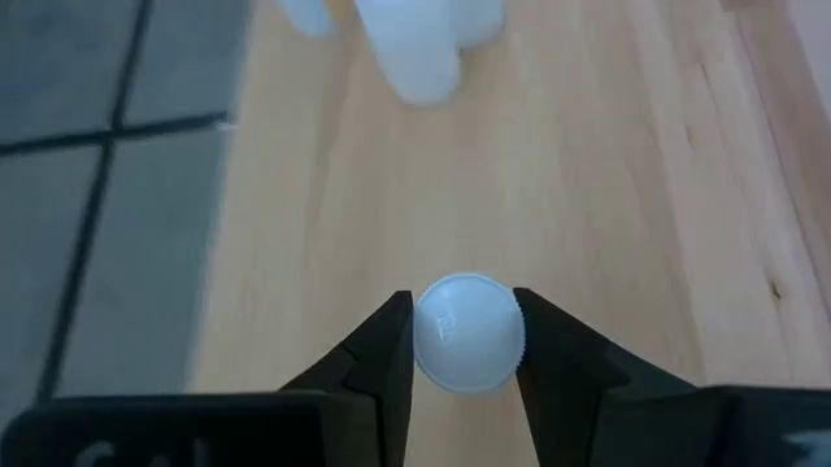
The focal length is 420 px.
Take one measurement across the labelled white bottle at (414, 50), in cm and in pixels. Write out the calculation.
Real size ≈ 3.5 cm
Edges: (375, 54), (457, 46)
Apparent size = √((457 - 375)² + (54 - 46)²) = 82 px
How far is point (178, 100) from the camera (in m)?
1.527
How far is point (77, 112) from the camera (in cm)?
165.3
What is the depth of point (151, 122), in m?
1.527
